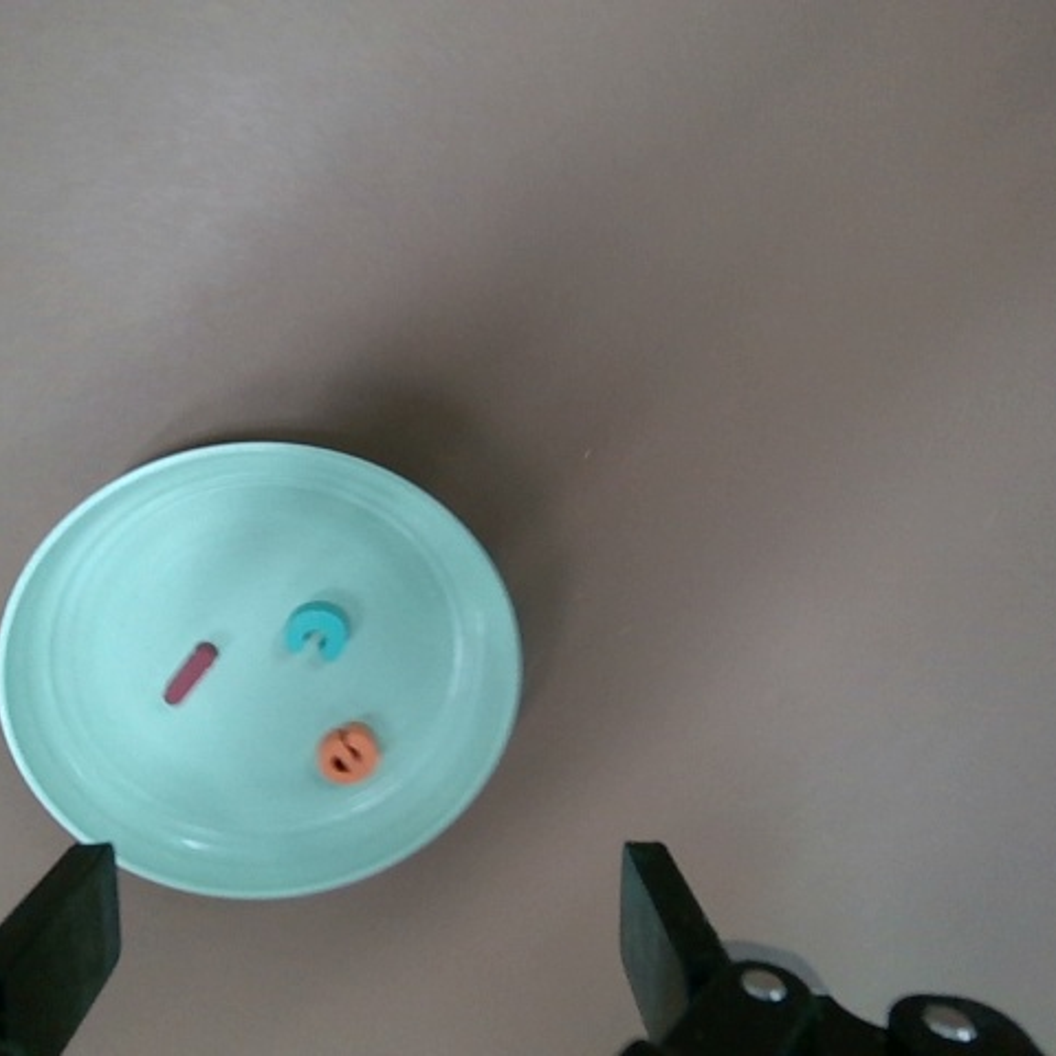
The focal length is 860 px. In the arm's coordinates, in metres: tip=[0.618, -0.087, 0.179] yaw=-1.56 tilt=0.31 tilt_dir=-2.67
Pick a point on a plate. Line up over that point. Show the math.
Plate: at (67, 592)
Spot straight below the gripper: (332, 533)
Offset right in the picture: about -0.100 m
Offset up in the picture: about -0.014 m
Picture right, in the arm's axes = (cos(yaw), sin(yaw)) = (cos(-1.56), sin(-1.56)) = (0.011, -1.000)
Picture up, in the arm's axes = (-sin(yaw), cos(yaw)) = (1.000, 0.011)
Move = offset right * picture right + offset up * picture up = -0.100 * (0.011, -1.000) + (-0.014) * (1.000, 0.011) = (-0.015, 0.100) m
Target = tip + move = (0.618, -0.087) + (-0.015, 0.100) = (0.603, 0.013) m
Length of the move = sqrt((-0.015)^2 + 0.100^2) = 0.101 m
Lined up before the move (within 0.02 m)? 0.101 >= 0.02, so no
